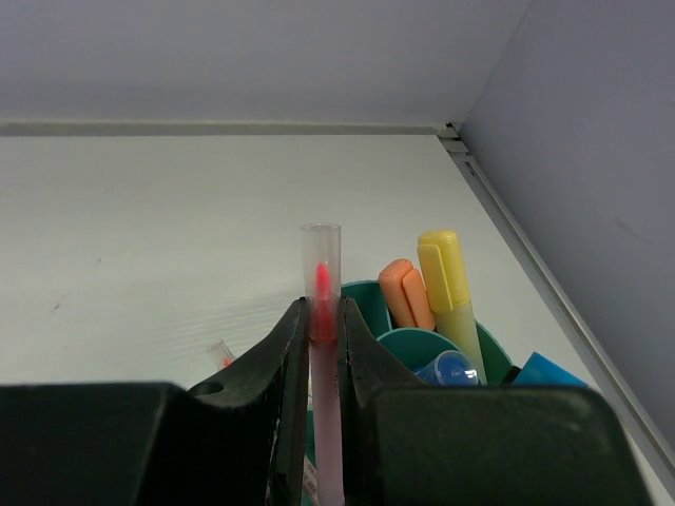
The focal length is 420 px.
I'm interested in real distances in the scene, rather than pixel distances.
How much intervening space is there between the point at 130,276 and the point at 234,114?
0.24 m

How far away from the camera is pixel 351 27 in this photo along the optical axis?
0.43 meters

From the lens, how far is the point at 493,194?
513mm

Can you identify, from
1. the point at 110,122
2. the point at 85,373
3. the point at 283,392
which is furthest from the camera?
the point at 110,122

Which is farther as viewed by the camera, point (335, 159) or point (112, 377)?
point (335, 159)

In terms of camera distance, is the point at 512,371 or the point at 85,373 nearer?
the point at 512,371

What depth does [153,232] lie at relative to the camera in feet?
1.12

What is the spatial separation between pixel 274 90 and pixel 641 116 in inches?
14.12

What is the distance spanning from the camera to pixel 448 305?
230 millimetres

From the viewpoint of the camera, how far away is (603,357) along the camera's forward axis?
396 millimetres

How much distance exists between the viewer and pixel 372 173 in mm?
460

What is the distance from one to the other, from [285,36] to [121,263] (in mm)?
272

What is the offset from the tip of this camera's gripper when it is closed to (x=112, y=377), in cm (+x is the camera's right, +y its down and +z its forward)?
(-14.1, 5.9, 11.7)

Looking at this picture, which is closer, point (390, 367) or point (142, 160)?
point (390, 367)

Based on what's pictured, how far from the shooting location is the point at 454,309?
0.23 metres

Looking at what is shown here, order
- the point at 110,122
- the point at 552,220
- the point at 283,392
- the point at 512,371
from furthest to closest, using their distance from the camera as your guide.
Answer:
1. the point at 552,220
2. the point at 110,122
3. the point at 512,371
4. the point at 283,392

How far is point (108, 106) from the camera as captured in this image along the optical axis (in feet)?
1.36

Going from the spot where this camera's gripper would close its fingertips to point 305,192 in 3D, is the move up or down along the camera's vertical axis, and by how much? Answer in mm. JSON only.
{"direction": "up", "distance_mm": 83}

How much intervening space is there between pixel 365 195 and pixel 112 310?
0.26 meters

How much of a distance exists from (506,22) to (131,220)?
46.0cm

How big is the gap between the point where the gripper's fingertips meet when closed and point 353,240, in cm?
24.5

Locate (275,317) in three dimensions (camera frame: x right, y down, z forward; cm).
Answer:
(-4.9, 4.8, 32.2)

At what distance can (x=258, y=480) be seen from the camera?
0.207ft

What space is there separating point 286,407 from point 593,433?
0.06m

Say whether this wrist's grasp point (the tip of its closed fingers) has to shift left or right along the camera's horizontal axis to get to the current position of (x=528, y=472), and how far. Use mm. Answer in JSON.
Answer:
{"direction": "right", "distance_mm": 19}

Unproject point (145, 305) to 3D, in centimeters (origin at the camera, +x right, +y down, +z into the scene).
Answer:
(-14.2, 3.6, 30.2)

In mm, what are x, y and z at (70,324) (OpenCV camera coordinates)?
(-183, 46, 280)
